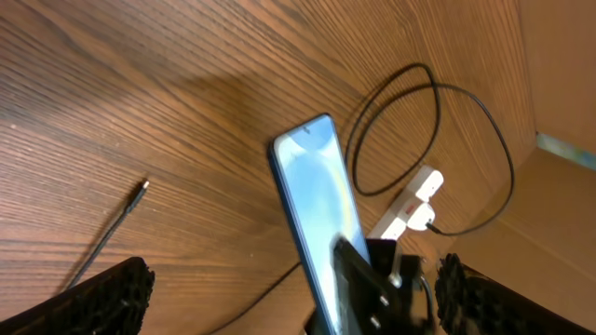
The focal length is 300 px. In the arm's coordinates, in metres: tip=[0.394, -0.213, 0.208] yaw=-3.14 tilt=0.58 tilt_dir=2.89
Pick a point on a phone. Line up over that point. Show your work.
Phone: at (304, 150)
Spot straight below the gripper: (156, 83)
Gap right in the picture ≈ 0.060 m
Gap up in the picture ≈ -0.016 m
Picture right, in the arm's axes = (cos(yaw), sin(yaw)) = (cos(-3.14), sin(-3.14)) = (-1.000, -0.002)
Picture up, in the arm's axes = (-sin(yaw), cos(yaw)) = (0.002, -1.000)
Move = gap right × picture right + gap up × picture up = 0.060 × (-1.000, -0.002) + (-0.016) × (0.002, -1.000) = (-0.060, 0.016) m
Goal = tip + move = (0.394, -0.213) + (-0.060, 0.016) = (0.334, -0.197) m
Length of the move = √((-0.060)² + 0.016²) = 0.062 m
Lined up before moving (within 0.02 m)? 0.062 ≥ 0.02, so no
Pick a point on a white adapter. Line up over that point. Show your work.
White adapter: at (411, 213)
Spot straight below the gripper: (156, 83)
Gap right in the picture ≈ 0.324 m
Gap up in the picture ≈ -0.257 m
Picture right, in the arm's axes = (cos(yaw), sin(yaw)) = (cos(-3.14), sin(-3.14)) = (-1.000, -0.002)
Picture up, in the arm's axes = (-sin(yaw), cos(yaw)) = (0.002, -1.000)
Move = gap right × picture right + gap up × picture up = 0.324 × (-1.000, -0.002) + (-0.257) × (0.002, -1.000) = (-0.325, 0.256) m
Goal = tip + move = (0.394, -0.213) + (-0.325, 0.256) = (0.069, 0.043) m
Length of the move = √((-0.325)² + 0.256²) = 0.414 m
Lined up before moving (within 0.02 m)? 0.414 ≥ 0.02, so no
